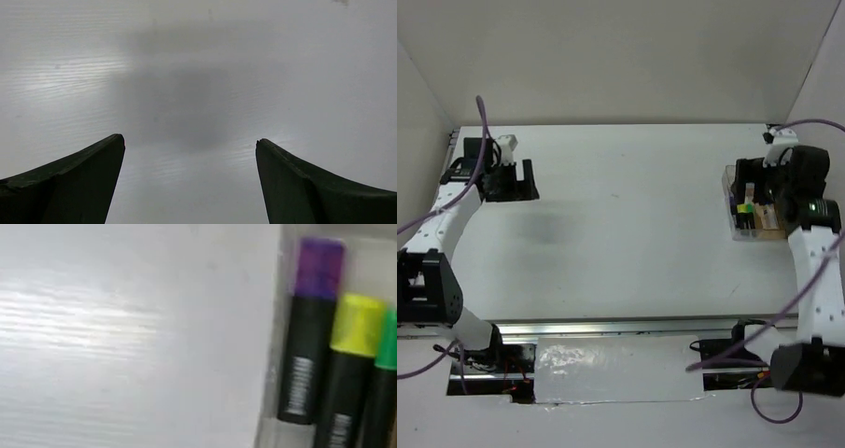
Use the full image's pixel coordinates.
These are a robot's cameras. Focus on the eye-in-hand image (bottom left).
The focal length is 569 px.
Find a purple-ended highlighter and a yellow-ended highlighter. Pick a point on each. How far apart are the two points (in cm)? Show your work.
Purple-ended highlighter: at (306, 331), depth ≈ 31.9 cm
Yellow-ended highlighter: at (348, 385), depth ≈ 32.1 cm
Offset across the image ≈ 3.8 cm
Depth offset = 32.1 - 31.9 = 0.2 cm
Straight-line distance = √(offset across the image² + depth offset²) = √(3.8² + 0.2²) = 3.8 cm
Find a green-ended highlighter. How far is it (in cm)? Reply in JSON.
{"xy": [381, 398], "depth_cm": 31.6}
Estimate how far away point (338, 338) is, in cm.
32.0
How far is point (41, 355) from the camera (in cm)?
34.1
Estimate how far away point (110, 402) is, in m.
0.344
